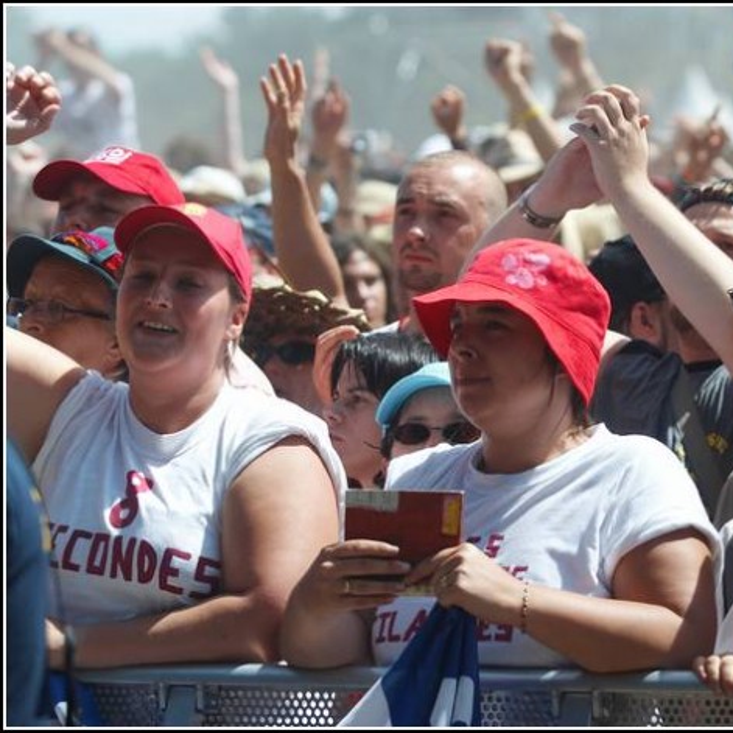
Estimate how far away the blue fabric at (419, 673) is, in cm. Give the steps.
Endpoints: (338, 722), (480, 722)
Actual size ≈ 26.5 cm
Size in pixels = 480 − 338 = 142 px
Focal length ≈ 4300 px
Distance from the camera = focal length × actual size / size in pixels = 4300 × 26.5 / 142 = 802.5 cm
